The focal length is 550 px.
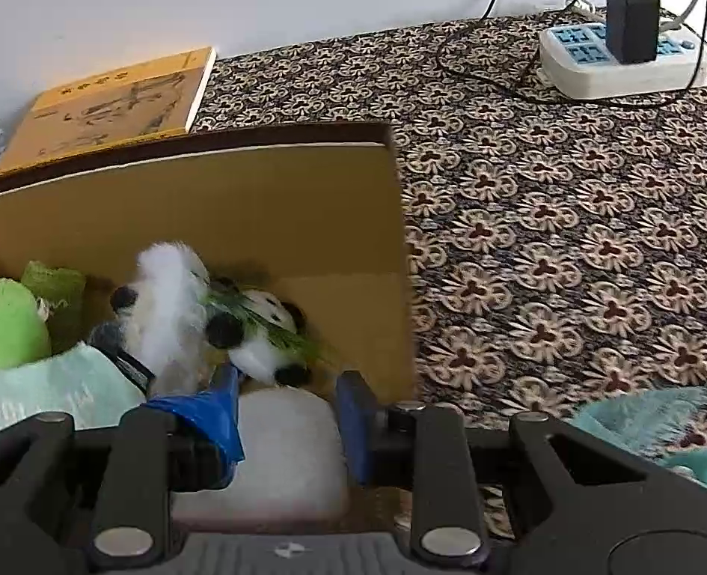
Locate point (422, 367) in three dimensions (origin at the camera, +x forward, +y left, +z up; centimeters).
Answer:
(31.0, -3.9, -4.5)

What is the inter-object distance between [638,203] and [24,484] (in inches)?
15.67

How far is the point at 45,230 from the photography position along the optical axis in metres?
0.34

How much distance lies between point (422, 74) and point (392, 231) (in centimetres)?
26.3

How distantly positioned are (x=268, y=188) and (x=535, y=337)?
0.18 m

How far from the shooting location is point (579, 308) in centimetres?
31.5

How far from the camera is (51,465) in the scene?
70 mm

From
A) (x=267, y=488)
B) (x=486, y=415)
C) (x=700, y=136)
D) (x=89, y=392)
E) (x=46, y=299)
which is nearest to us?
(x=267, y=488)

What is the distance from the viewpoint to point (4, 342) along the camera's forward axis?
0.26m

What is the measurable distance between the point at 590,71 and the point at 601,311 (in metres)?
0.24

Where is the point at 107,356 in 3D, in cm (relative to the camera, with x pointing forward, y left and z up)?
(25.7, 12.1, -3.6)

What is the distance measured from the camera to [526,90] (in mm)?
474

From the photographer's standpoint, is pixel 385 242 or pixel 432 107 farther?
pixel 432 107

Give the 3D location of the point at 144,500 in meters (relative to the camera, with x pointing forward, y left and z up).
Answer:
(0.065, 0.026, -0.028)

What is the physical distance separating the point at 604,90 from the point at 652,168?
0.327ft

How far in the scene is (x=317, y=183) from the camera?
1.014 ft

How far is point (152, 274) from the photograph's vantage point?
27.3 centimetres

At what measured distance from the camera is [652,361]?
28.4 cm

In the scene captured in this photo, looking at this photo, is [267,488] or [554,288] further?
[554,288]

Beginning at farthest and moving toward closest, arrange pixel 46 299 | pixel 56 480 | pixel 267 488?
1. pixel 46 299
2. pixel 267 488
3. pixel 56 480

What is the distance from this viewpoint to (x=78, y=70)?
24.27 inches

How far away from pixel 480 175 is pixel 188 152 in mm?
215

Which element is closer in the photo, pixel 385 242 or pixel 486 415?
pixel 486 415
